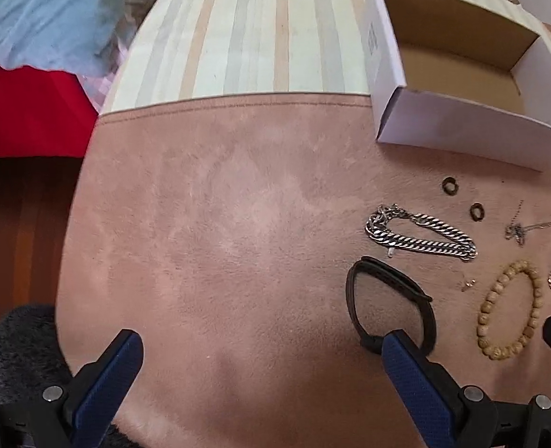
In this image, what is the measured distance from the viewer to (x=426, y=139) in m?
0.19

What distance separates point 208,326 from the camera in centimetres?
19.0

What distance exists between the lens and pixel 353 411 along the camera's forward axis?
0.552ft

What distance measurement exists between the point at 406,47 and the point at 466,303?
22.7cm

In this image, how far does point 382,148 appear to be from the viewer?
20.2 cm

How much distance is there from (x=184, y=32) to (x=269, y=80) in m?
0.12

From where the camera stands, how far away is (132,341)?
0.09 meters

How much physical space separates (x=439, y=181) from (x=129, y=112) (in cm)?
26.9

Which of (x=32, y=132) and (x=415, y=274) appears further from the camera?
(x=32, y=132)

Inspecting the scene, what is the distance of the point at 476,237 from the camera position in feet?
0.60

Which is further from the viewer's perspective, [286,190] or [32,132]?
[32,132]

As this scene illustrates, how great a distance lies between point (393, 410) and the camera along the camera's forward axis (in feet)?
0.54

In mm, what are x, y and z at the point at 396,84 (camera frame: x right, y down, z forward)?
(66, -77, 137)

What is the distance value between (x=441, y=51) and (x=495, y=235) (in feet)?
0.58

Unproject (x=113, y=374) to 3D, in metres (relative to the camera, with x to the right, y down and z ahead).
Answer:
(-0.054, 0.049, 0.076)

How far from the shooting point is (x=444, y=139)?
0.598 ft

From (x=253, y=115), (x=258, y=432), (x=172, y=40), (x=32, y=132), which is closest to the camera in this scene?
(x=258, y=432)

